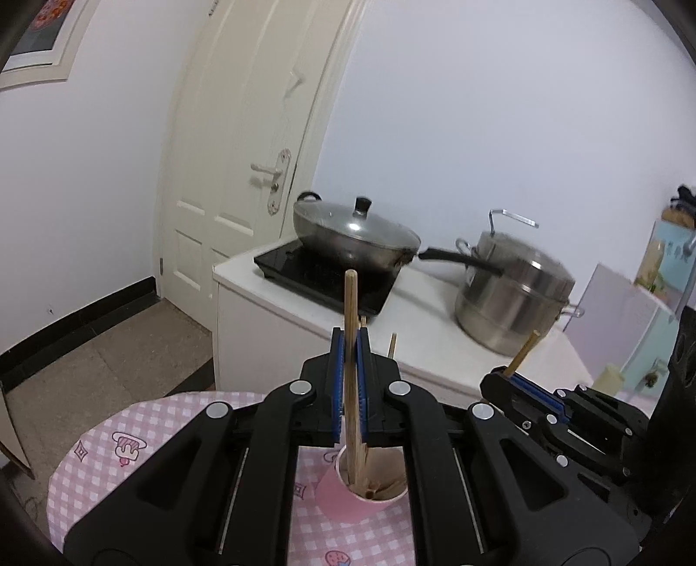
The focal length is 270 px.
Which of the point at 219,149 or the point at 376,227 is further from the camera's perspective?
the point at 219,149

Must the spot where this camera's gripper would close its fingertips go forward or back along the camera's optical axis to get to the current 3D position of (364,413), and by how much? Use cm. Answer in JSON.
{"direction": "back", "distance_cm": 5.8}

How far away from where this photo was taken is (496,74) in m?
0.594

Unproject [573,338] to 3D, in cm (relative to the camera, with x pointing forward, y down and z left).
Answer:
(68.8, 25.0, -79.7)

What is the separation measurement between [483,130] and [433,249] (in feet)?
1.590

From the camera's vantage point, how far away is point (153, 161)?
42.64 inches

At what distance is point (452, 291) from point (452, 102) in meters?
0.596

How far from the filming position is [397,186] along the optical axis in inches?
32.11

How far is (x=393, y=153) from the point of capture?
0.786 meters

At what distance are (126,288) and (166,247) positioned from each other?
0.374 metres

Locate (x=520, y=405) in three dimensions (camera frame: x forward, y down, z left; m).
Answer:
(0.105, 0.071, -0.088)

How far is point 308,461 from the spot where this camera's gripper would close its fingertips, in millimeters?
269

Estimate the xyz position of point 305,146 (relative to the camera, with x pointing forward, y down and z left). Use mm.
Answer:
(861, -422, 156)

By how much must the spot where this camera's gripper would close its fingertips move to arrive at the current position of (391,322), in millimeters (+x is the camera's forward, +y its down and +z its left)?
(407, 76, -85)

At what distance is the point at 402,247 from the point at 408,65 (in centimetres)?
63.4

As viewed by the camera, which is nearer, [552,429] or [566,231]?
[552,429]

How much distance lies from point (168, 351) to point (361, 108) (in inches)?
54.16

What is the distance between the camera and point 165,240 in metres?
1.264

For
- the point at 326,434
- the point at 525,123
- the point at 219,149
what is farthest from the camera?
the point at 219,149

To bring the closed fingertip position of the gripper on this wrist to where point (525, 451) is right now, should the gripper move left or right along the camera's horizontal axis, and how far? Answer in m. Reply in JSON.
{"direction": "right", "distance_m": 0.045}

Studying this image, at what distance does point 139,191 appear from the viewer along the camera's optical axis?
1.079 metres

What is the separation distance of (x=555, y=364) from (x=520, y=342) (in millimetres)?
211

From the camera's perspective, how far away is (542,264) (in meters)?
0.446

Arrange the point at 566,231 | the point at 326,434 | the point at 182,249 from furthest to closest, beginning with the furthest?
the point at 182,249 > the point at 566,231 > the point at 326,434

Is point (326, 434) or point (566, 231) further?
point (566, 231)

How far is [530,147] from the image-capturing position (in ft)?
2.091

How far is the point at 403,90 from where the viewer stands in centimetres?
71.1
